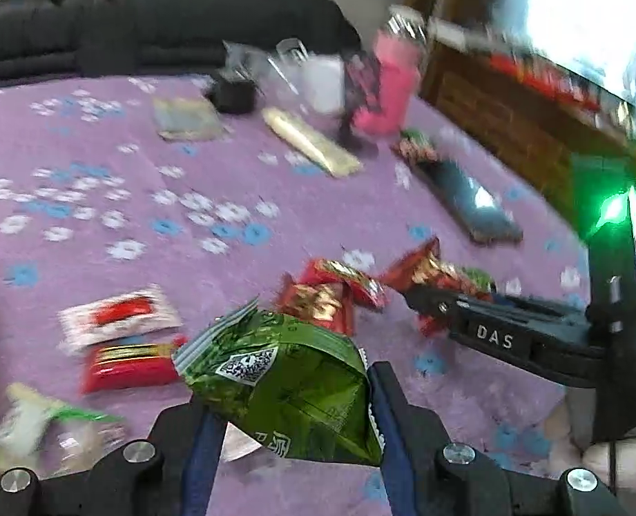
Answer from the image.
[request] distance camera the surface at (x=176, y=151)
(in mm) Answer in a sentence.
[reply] I'd estimate 447mm.
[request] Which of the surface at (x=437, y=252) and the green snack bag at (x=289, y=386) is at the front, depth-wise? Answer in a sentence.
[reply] Pretty sure it's the green snack bag at (x=289, y=386).
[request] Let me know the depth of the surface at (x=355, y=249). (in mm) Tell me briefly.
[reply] Estimated at 372mm.
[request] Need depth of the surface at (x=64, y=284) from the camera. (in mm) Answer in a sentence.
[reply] It's roughly 266mm from the lens.
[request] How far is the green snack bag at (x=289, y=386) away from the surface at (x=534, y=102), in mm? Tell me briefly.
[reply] Approximately 1185mm.
